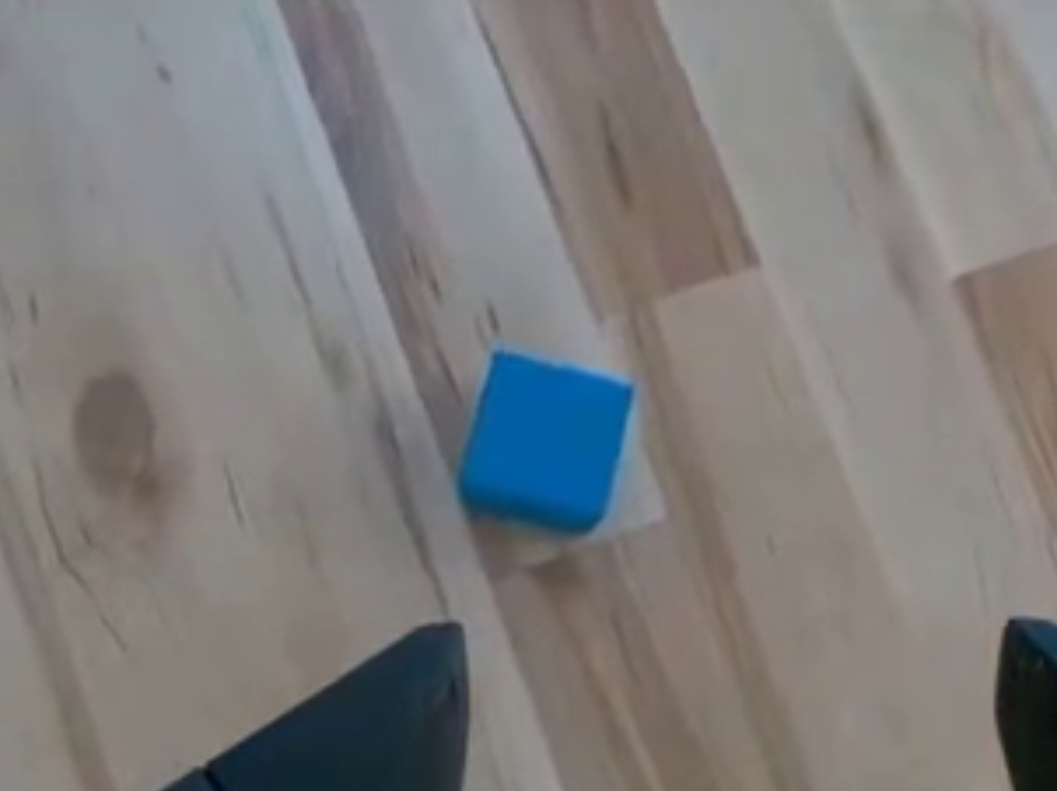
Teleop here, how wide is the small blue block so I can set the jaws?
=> Roughly 3.0 centimetres
